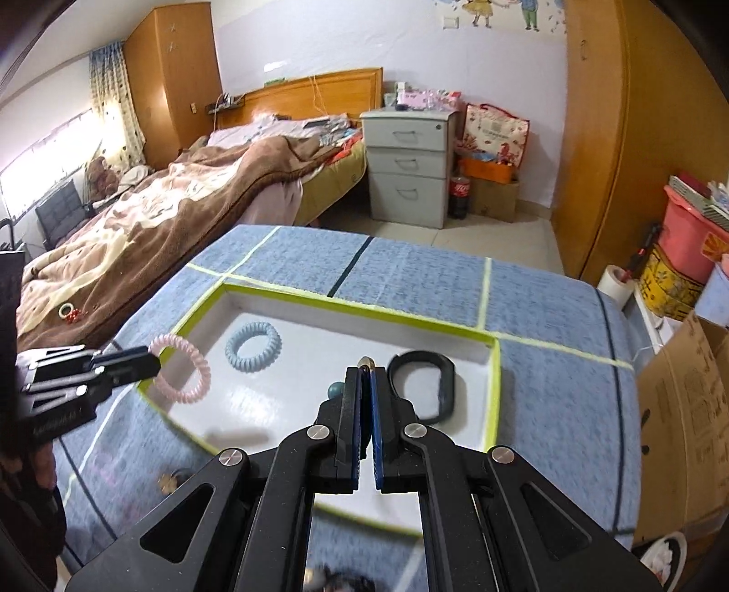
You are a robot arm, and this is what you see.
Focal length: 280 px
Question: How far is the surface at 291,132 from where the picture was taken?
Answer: 1309 millimetres

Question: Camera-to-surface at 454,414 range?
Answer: 191 millimetres

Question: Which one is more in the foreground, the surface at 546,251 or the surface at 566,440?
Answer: The surface at 566,440

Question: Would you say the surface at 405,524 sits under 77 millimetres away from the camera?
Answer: No

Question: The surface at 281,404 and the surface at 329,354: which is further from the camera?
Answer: The surface at 329,354

